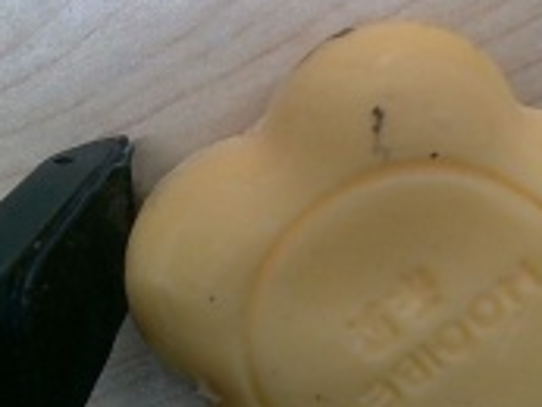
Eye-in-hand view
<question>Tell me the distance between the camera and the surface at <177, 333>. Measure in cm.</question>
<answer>7.0</answer>
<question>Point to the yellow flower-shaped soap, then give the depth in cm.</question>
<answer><408, 295>, 6.5 centimeters</answer>
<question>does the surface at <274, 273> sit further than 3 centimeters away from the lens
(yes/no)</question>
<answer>yes</answer>
